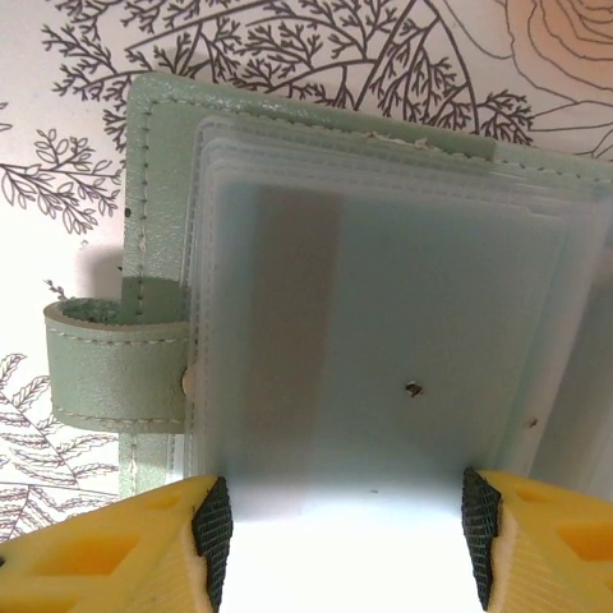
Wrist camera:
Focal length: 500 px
**Question:** Which side of the photo is the card holder @ (158, 141) on, right or left?
1: right
2: left
**Answer:** 2

**Question:** Would the left arm have the shorter reach to the short green strap @ (114, 364), if arms stood at the photo's left and right edges?
1: yes
2: no
**Answer:** 1

